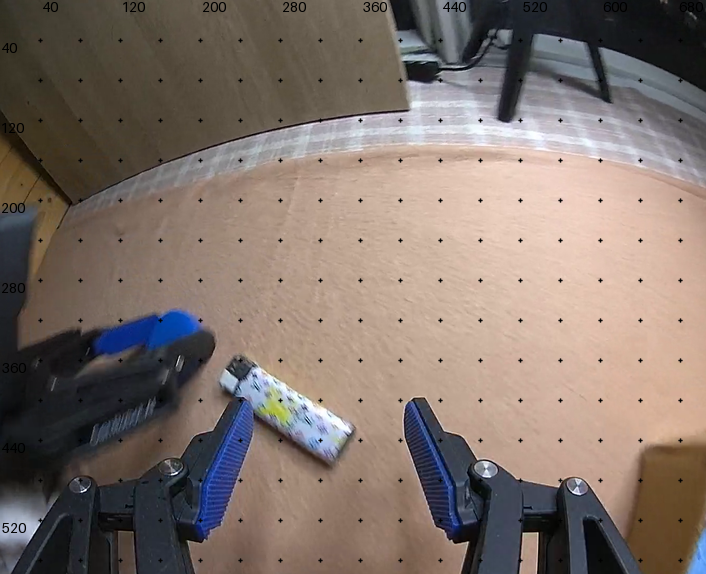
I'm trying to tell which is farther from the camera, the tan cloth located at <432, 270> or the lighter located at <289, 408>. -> the tan cloth
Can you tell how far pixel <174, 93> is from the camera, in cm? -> around 25.3 cm
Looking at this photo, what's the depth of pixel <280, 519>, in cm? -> around 13.9 cm
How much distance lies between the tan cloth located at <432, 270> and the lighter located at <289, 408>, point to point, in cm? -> around 10.6 cm
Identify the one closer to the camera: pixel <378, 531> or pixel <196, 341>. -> pixel <378, 531>
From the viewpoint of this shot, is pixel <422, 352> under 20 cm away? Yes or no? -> yes
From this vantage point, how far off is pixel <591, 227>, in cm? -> around 16.4 cm
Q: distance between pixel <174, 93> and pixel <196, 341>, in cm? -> around 25.9 cm
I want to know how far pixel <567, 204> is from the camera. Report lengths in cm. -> around 17.4 cm
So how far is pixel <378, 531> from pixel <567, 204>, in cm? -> around 21.9 cm
